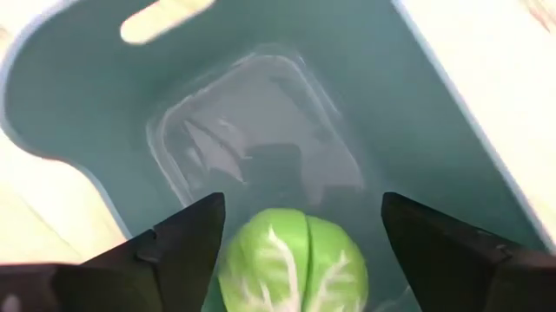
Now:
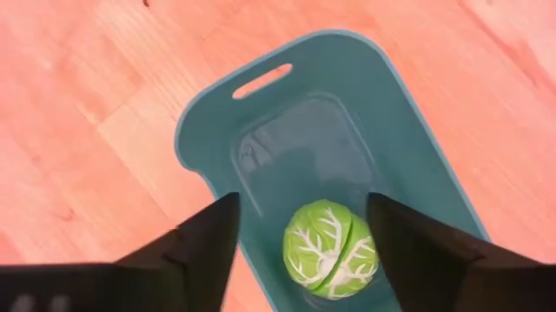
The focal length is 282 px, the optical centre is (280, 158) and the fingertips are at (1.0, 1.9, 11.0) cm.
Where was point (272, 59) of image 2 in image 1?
out of view
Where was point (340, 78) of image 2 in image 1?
[293, 18]
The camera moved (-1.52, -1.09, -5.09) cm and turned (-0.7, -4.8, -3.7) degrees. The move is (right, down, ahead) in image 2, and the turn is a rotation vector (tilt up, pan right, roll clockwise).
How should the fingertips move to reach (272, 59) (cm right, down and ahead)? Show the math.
Match in image 1: out of view, so can't triangulate
Depth ≈ 12.2 cm
Right of the camera = (x − centre x) × depth / focal length = (272 − 280) × 12.2 / 282 = -0.3 cm
Down from the camera = (y − centre y) × depth / focal length = (59 − 158) × 12.2 / 282 = -4.3 cm
Offset = (right, down, depth) − fingertips = (-0.3, -4.3, 12.2) − (1.0, 1.9, 11.0) = (-1.3, -6.2, 1.2) cm
Would the fingertips close on that exact spot? no
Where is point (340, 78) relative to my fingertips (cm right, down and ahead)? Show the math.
Match in image 1: (293, 18)
Lens distortion: small
Without the rotation = (293, 18) rotated by (0.7, 4.8, 3.7) degrees = (326, 14)
Shift in y = 14 − 78 = -64 px
Pixels from centre = 14 − 158 = -144 px
Depth = (focal length × move down − pixels from centre × move ahead) / shift = (282 × (-1.09) − (-144) × (-5.09)) / (-64) = (-307.38 − 732.96) / (-64) = -1040.34 / (-64) = 16.3 cm
Right of the camera = (x − centre x) × depth / focal length = (340 − 280) × 16.3 / 282 = 3.5 cm
Down from the camera = (y − centre y) × depth / focal length = (78 − 158) × 16.3 / 282 = -4.6 cm
Offset = (right, down, depth) − fingertips = (3.5, -4.6, 16.3) − (1.0, 1.9, 11.0) = (2.5, -6.5, 5.3) cm
Would the fingertips close on that exact spot? no
